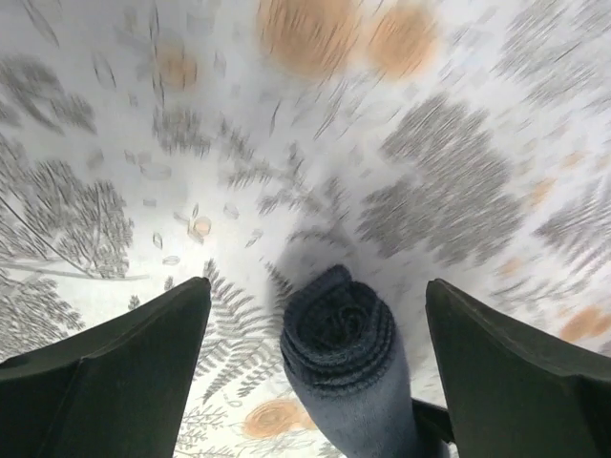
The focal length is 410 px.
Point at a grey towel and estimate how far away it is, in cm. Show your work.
Location: (347, 369)
Opposite edges: (299, 399), (403, 356)
Span in the image = sqrt((403 - 299)^2 + (399 - 356)^2) = 113 px
True span: about 5.4 cm
Depth = focal length * true span / span in the image = 410 * 5.4 / 113 = 19.6 cm
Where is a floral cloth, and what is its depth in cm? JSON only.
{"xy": [473, 142], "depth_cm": 21.3}
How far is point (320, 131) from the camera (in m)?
0.18
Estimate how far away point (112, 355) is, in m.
0.08
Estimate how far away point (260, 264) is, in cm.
20.3
